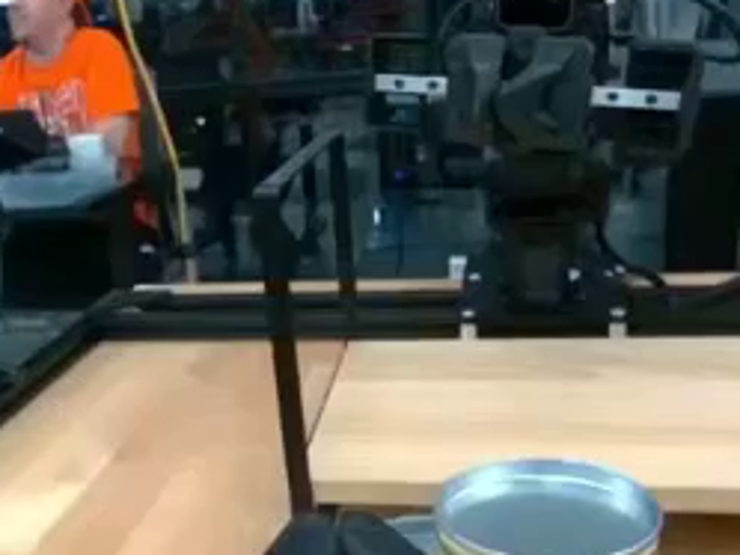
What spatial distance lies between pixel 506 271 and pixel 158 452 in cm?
31.4

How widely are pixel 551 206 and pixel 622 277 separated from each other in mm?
93

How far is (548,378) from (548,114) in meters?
0.14

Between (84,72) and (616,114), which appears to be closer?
(616,114)

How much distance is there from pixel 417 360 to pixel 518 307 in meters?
0.18

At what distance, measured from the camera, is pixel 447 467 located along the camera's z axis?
44.9 centimetres

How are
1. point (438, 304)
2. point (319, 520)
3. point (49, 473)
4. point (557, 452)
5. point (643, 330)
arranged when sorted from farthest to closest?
point (438, 304), point (643, 330), point (49, 473), point (557, 452), point (319, 520)

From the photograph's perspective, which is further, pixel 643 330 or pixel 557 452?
pixel 643 330

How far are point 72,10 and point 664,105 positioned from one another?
86.71 inches

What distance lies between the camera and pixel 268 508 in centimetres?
50.5

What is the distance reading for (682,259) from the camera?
1112mm

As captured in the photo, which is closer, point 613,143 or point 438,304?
point 613,143

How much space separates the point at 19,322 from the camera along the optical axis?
11.082 feet

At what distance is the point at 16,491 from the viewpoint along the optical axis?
0.53 m

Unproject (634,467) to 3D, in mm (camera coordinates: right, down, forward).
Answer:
(117, 86, 445)

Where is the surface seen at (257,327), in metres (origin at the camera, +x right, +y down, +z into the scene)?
(-0.094, 0.042, 0.787)

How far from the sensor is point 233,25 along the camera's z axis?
3458 mm

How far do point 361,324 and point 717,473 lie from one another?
0.38 m

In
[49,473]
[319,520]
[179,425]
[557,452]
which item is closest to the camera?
[319,520]

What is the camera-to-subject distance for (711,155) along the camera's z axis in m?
1.10

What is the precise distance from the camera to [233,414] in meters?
0.63

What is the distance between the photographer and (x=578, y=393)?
1.731 feet

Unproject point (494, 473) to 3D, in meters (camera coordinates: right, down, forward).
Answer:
(0.040, 0.065, 0.320)
